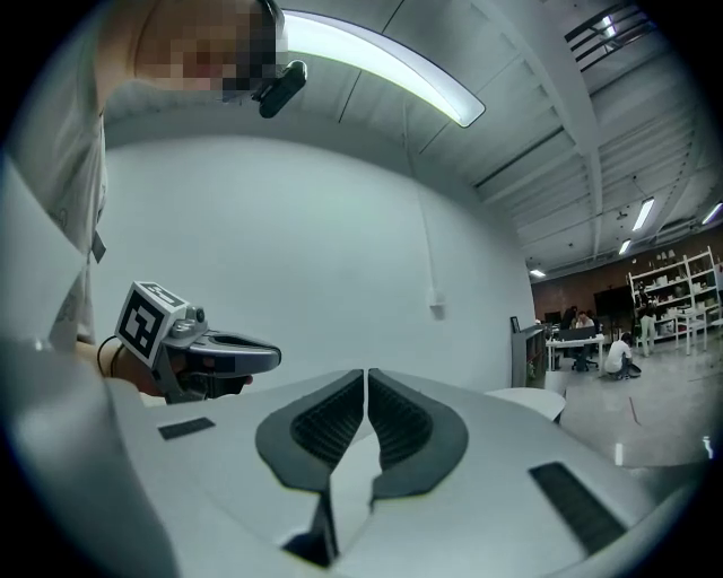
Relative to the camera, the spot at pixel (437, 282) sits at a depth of 103.9 cm.
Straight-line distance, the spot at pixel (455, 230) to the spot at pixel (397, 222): 59.1 cm.
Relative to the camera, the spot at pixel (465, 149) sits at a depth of 114.6 cm.
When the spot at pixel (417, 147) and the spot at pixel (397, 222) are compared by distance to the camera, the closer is the spot at pixel (397, 222).
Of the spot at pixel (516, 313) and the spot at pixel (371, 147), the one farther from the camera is the spot at pixel (516, 313).
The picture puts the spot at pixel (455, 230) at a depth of 124.5 cm.
